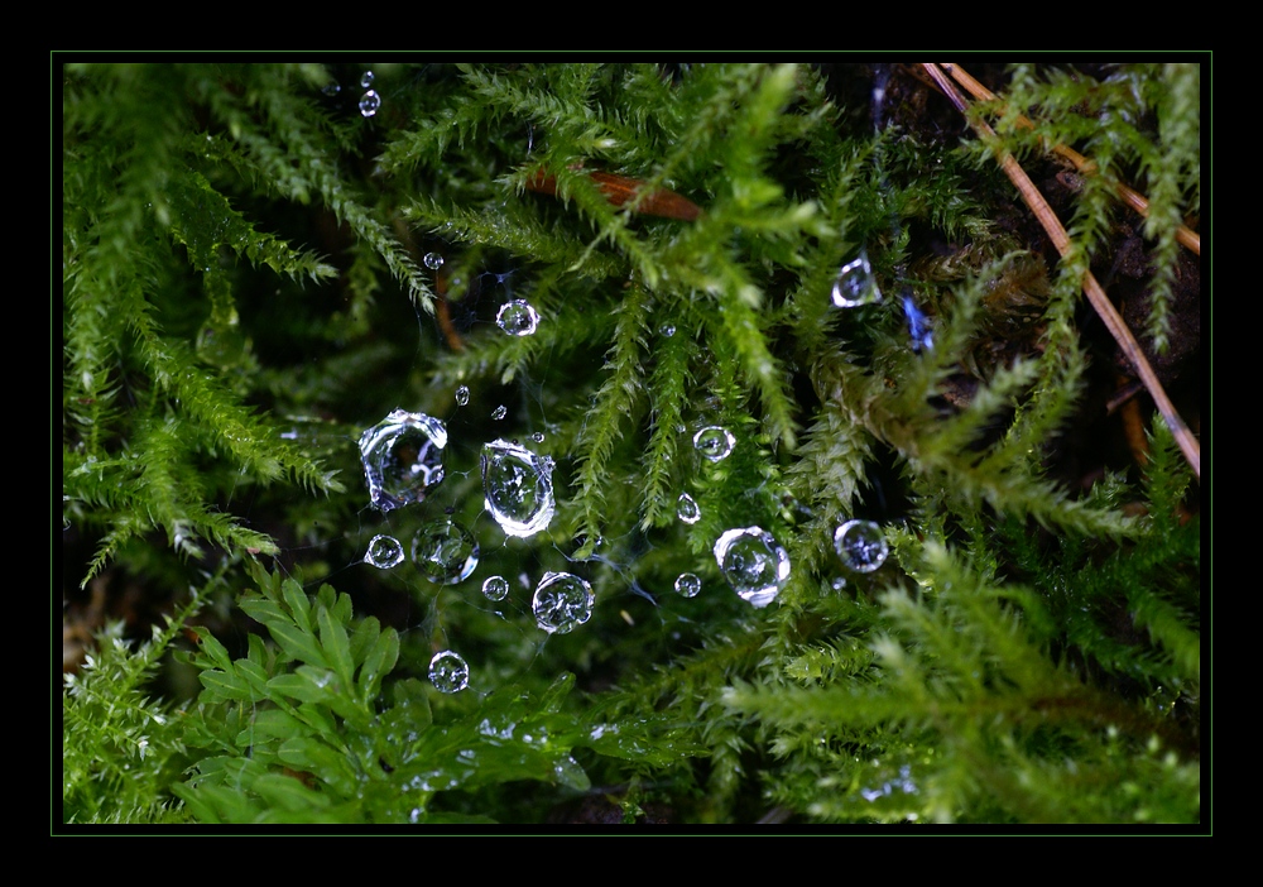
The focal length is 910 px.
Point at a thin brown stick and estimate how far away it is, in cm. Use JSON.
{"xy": [1089, 281], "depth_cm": 5.1}
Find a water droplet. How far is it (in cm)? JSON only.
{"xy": [403, 458], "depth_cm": 5.6}
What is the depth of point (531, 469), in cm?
5.7
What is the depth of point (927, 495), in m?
0.054
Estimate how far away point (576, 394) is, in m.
0.060
